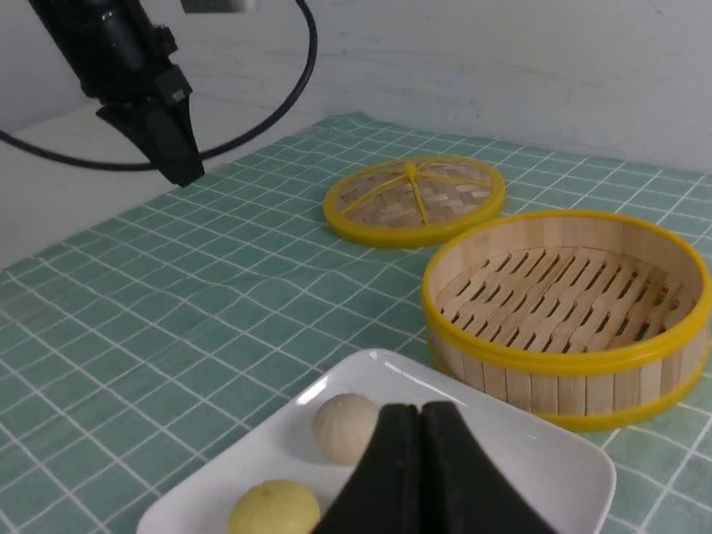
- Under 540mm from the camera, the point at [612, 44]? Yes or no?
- no
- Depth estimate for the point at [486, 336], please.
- approximately 54.2cm
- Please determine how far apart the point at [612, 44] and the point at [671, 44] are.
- approximately 7.2cm
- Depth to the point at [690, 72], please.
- approximately 76.5cm
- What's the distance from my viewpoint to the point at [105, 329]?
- approximately 72.4cm
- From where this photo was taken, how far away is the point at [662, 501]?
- approximately 41.8cm
